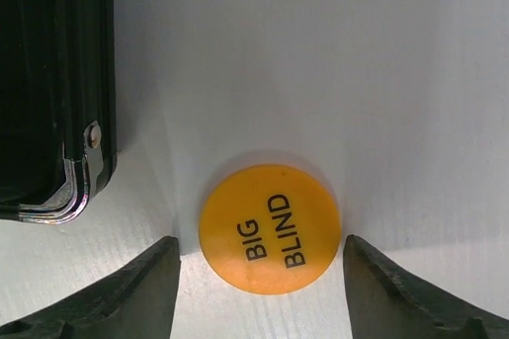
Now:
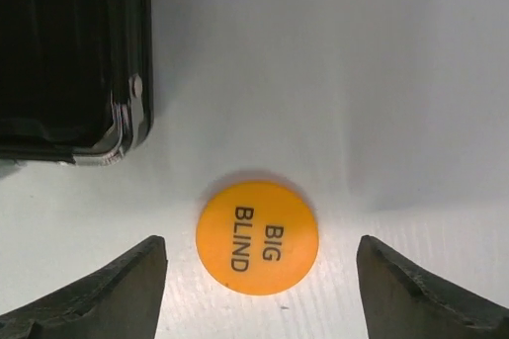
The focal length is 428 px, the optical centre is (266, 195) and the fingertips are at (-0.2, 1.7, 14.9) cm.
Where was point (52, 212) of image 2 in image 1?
[4, 249]
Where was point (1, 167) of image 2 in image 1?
out of view
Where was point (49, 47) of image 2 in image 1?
out of view
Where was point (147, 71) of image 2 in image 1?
[109, 112]
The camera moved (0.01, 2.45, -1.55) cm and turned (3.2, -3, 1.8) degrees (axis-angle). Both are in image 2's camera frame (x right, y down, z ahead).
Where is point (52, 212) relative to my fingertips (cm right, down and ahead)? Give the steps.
Same point in image 1: (4, 249)
Lens distortion: small
Corrected for the turn = (4, 249) rotated by (-3.2, 3, -1.8) degrees = (34, 279)
Disparity in y = 279 - 212 = 67 px
Pixels from centre = 279 - 195 = 84 px
Depth = (focal length * move down - pixels from centre * move ahead) / disparity = (428 * 2.45 - 84 * (-1.55)) / 67 = (1048.6 - (-130.2)) / 67 = 1178.8 / 67 = 17.6 cm
Right of the camera = (x - centre x) * depth / focal length = (52 - 266) * 17.6 / 428 = -8.8 cm
Down from the camera = (y - centre y) * depth / focal length = (212 - 195) * 17.6 / 428 = 0.7 cm
Offset = (right, down, depth) - fingertips = (-8.8, 0.7, 17.6) - (-0.2, 1.7, 14.9) = (-8.6, -1.0, 2.7) cm
Between the fingers? no
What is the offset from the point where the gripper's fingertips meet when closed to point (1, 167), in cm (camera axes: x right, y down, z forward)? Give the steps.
Same point in image 1: out of view, so can't triangulate
Estimated depth: about 13.2 cm
Right of the camera = (x - centre x) * depth / focal length = (1 - 266) * 13.2 / 428 = -8.2 cm
Down from the camera = (y - centre y) * depth / focal length = (167 - 195) * 13.2 / 428 = -0.9 cm
Offset = (right, down, depth) - fingertips = (-8.2, -0.9, 13.2) - (-0.2, 1.7, 14.9) = (-8.0, -2.6, -1.7) cm
Between the fingers? no
